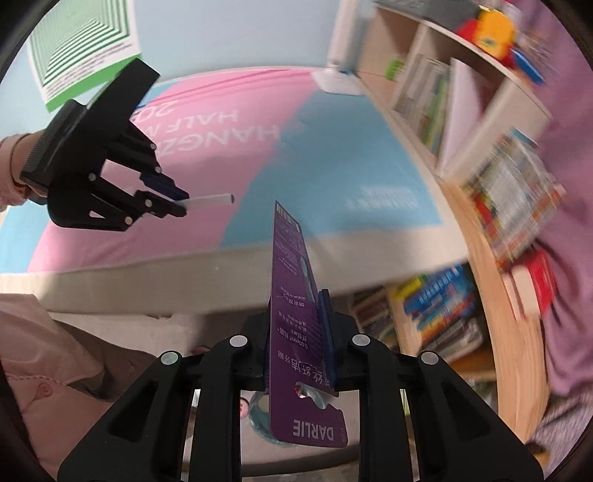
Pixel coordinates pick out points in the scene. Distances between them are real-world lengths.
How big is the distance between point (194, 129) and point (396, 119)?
0.460 metres

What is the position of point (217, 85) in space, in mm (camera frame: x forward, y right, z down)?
(455, -211, -401)

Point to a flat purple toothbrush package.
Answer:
(293, 260)

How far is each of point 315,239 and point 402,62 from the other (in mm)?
738

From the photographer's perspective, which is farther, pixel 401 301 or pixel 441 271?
pixel 401 301

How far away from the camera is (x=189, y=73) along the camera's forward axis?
49.9cm

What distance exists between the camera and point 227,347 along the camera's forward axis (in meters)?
0.072

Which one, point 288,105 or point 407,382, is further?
point 288,105

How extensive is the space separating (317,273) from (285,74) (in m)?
0.567

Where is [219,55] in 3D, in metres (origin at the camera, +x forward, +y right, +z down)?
(0.476, -0.240, -0.559)

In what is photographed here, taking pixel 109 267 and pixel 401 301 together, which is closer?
pixel 109 267

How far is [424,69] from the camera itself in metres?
0.340

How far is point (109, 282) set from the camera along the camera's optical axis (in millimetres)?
225

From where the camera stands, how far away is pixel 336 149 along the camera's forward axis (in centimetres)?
37.4

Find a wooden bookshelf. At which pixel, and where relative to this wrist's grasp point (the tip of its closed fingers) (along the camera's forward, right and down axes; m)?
(463, 130), offset (0.179, 0.309, -0.248)

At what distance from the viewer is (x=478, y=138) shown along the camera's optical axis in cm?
27.1

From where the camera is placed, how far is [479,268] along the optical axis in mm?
319

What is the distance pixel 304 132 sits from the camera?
385 mm

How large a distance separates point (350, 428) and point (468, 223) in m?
0.958
